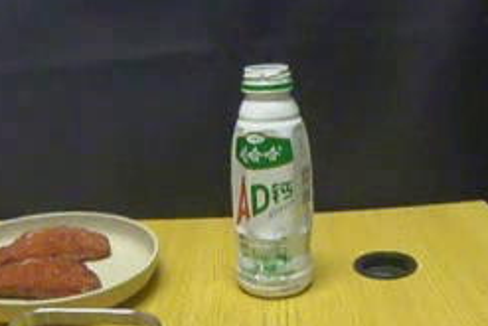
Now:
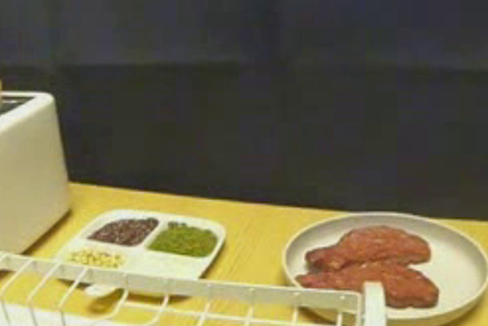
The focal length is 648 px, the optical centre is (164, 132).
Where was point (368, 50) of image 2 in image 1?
[43, 50]
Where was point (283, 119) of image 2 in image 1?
out of view
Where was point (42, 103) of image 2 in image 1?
out of view
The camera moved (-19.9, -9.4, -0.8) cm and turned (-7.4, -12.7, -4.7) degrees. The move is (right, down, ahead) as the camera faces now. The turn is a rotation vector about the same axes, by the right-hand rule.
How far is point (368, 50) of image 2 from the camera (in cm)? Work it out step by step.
Match in image 1: (43, 50)
Lens distortion: too large to triangulate
Depth ≈ 71.6 cm
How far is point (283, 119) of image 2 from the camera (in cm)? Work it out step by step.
Match in image 1: out of view, so can't triangulate
Depth ≈ 78.3 cm
